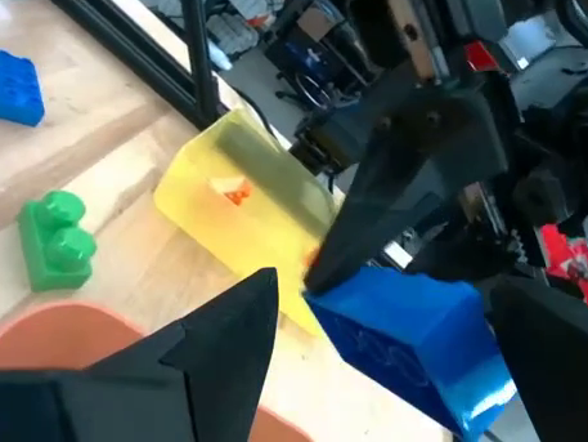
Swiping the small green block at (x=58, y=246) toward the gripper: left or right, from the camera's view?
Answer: right
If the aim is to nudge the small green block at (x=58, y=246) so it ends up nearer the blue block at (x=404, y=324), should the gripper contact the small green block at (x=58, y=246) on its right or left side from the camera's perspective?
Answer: left
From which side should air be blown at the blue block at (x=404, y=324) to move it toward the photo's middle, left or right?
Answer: right
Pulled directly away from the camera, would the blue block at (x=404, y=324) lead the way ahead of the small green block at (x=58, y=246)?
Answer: no
